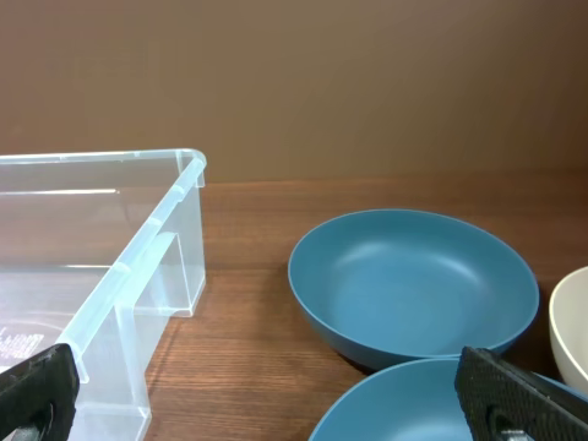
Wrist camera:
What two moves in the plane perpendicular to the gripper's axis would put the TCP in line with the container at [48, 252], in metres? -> Left by 0.260 m and down by 0.149 m
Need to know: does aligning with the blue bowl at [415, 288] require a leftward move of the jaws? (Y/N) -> N
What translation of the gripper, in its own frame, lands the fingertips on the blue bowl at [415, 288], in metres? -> Right by 0.133 m, down by 0.149 m and forward by 0.251 m
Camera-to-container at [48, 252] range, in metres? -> 0.446 m
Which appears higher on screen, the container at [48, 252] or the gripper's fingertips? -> The container at [48, 252]
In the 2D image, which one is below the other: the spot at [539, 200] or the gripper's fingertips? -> The gripper's fingertips
